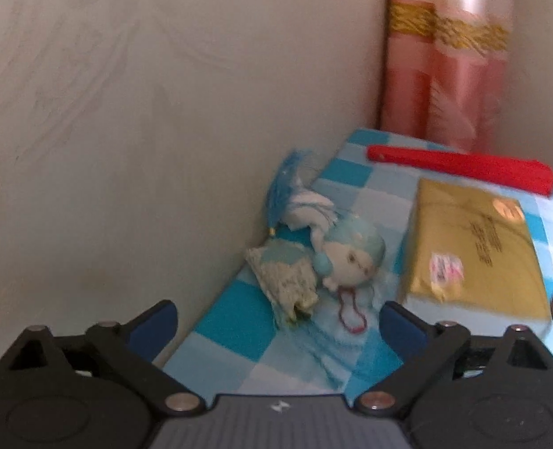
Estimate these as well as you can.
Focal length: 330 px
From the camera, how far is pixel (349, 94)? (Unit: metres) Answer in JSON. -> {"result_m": 0.418}
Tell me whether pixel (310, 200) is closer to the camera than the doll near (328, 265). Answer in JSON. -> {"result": false}
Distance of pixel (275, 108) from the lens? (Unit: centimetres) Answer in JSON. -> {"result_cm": 24.8}
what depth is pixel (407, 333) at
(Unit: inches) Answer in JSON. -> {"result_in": 4.1}
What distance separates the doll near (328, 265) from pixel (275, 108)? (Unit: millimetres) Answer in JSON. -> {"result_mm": 126}
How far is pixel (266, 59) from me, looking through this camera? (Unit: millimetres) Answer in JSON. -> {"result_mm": 212}
